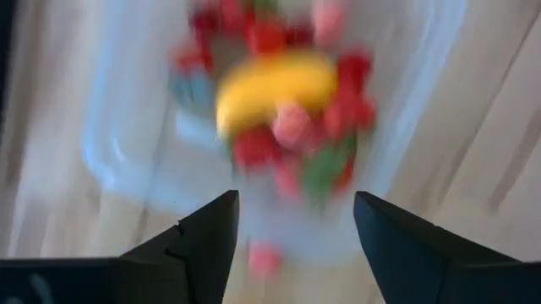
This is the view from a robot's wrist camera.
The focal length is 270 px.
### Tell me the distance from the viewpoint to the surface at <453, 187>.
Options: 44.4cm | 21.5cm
21.5cm

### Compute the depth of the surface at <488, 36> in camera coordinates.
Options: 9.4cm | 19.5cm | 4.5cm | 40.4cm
19.5cm

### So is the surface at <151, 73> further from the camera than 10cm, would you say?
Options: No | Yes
Yes

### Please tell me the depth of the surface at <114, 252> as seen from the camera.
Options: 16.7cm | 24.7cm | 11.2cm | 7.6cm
24.7cm

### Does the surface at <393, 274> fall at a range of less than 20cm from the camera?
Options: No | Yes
Yes

